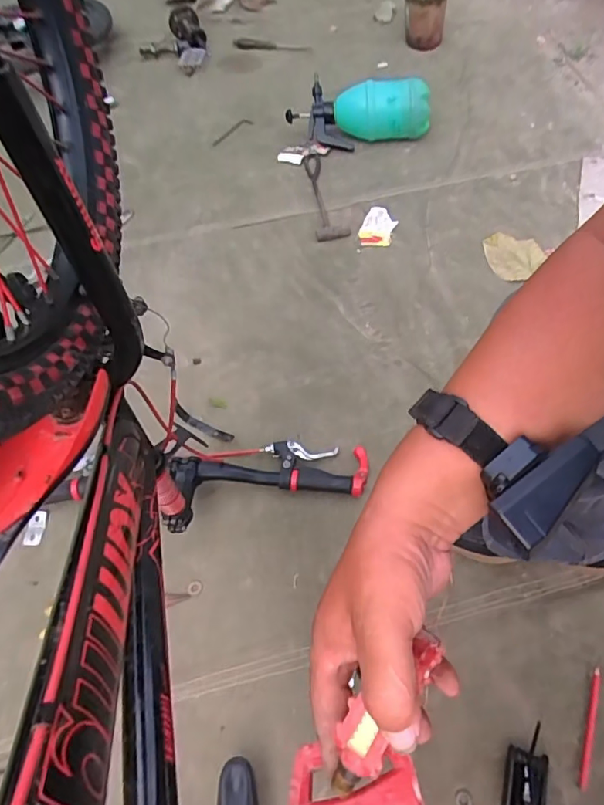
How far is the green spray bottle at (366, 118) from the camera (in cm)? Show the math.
Edge pixels: (285, 113), (430, 114)
Physical size parallel to the image plane: about 35.6 cm
Apparent size = sqrt((430 - 285)^2 + (114 - 113)^2) = 145 px
Focal length: about 500 px
Distance = focal length * physical size / apparent size = 500 * 35.6 / 145 = 122.8 cm
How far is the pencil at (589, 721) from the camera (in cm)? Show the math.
Edge pixels: (597, 666), (581, 790)
Physical size parallel to the image plane: about 15.8 cm
Apparent size = sqrt((597 - 581)^2 + (790 - 666)^2) = 125 px
Distance = focal length * physical size / apparent size = 500 * 15.8 / 125 = 63.2 cm
